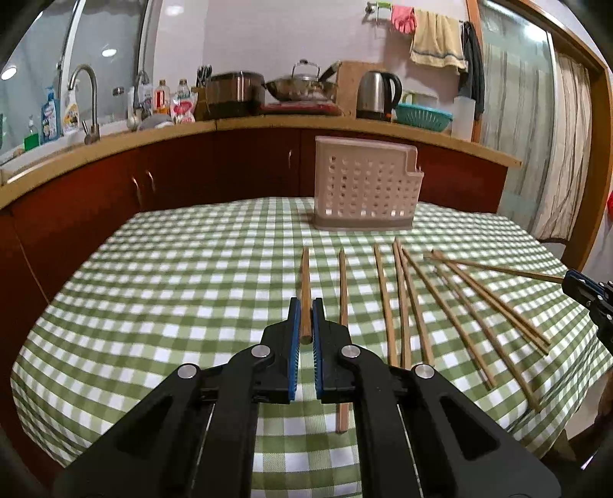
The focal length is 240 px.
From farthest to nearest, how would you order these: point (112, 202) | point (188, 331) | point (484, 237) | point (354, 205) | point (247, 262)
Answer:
point (112, 202) → point (484, 237) → point (354, 205) → point (247, 262) → point (188, 331)

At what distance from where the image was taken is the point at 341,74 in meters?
1.001

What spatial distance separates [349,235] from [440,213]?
0.280 metres

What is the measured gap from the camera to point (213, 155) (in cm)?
83.5

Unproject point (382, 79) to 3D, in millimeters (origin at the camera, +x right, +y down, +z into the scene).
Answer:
(296, -659, 724)

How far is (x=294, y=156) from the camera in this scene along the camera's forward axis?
2.560 ft

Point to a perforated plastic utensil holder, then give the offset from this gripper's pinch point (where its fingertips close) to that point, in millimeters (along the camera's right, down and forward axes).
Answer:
[364, 191], offset (90, -122, 225)

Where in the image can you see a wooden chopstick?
[304, 283]

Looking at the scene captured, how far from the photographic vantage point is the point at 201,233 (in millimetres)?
373

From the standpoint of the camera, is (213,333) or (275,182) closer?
(213,333)

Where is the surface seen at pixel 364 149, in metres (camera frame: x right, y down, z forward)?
(0.084, -0.144, 0.320)

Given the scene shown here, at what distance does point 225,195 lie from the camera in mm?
940

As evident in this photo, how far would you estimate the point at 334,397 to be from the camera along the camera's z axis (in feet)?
0.207

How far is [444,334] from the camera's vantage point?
0.653 feet

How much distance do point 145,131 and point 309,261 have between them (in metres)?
0.602

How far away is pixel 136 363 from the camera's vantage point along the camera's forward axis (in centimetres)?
15.1

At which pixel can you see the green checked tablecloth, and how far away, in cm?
[172, 306], 22.0 cm

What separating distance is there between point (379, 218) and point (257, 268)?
21.7cm

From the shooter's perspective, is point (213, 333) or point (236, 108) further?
point (236, 108)

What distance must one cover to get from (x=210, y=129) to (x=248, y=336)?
2.741 feet
